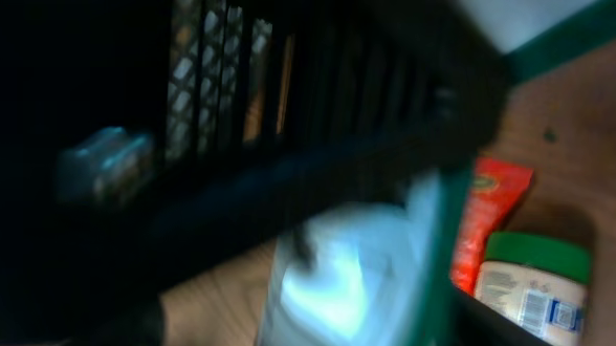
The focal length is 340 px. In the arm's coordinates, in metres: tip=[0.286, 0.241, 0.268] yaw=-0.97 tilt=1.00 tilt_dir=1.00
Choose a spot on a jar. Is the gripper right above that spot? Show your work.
Jar: at (534, 268)
Going straight down, the gripper lands at: (447, 343)
Offset right in the picture ≈ 0.077 m
Offset up in the picture ≈ 0.045 m
Picture right, in the arm's axes = (cos(yaw), sin(yaw)) = (cos(-0.97), sin(-0.97)) = (0.565, -0.825)
Picture up, in the arm's axes = (-sin(yaw), cos(yaw)) = (0.825, 0.565)
Move = offset right × picture right + offset up × picture up = 0.077 × (0.565, -0.825) + 0.045 × (0.825, 0.565) = (0.081, -0.038) m
Goal = tip + move = (0.286, 0.241) + (0.081, -0.038) = (0.367, 0.203) m
Length of the move = √(0.081² + (-0.038)²) = 0.089 m
Lined up (within 0.02 m)? 0.089 ≥ 0.02, so no
